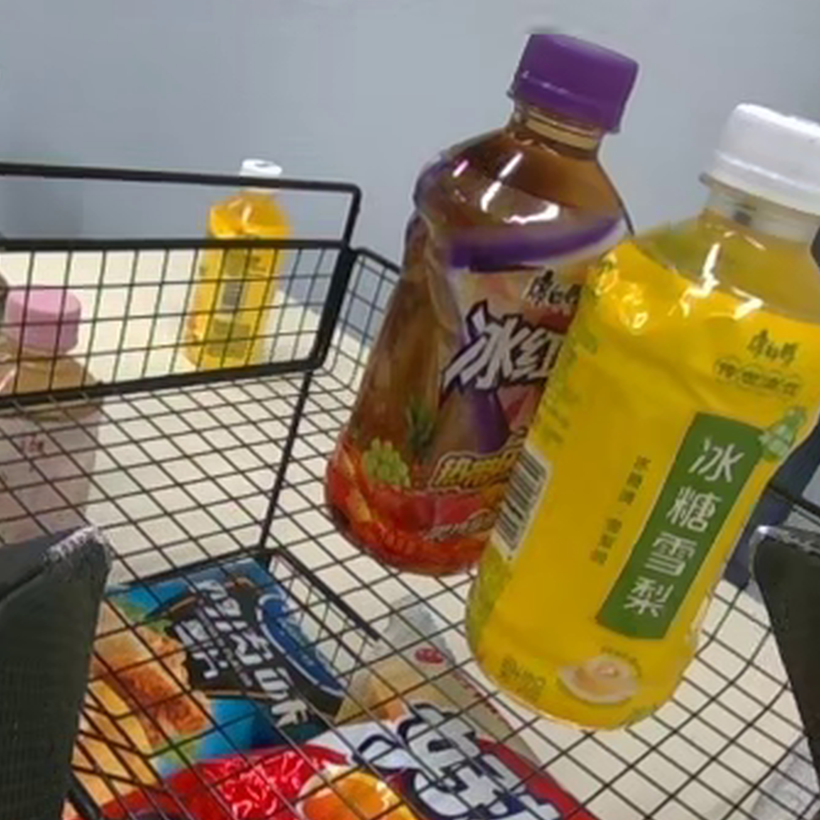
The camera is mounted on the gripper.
For my lab report, what is the width of the yellow bottle at pixel (703, 361)? Tell me briefly.
Somewhere near 5.5 cm.
Can u tell how long the yellow bottle at pixel (703, 361) is
Tell me briefly.
14.9 cm.
Estimate depth: the white cap at pixel (774, 157). Tell me briefly.
Estimated at 19.3 cm.
